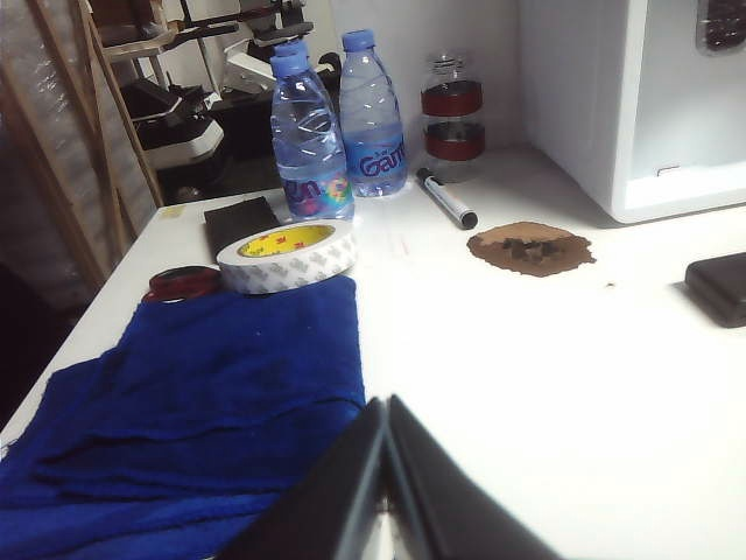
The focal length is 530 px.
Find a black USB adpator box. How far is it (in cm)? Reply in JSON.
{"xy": [716, 280], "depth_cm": 33.8}
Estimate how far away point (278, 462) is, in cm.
29.0
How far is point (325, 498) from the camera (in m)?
0.070
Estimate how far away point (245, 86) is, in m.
3.357
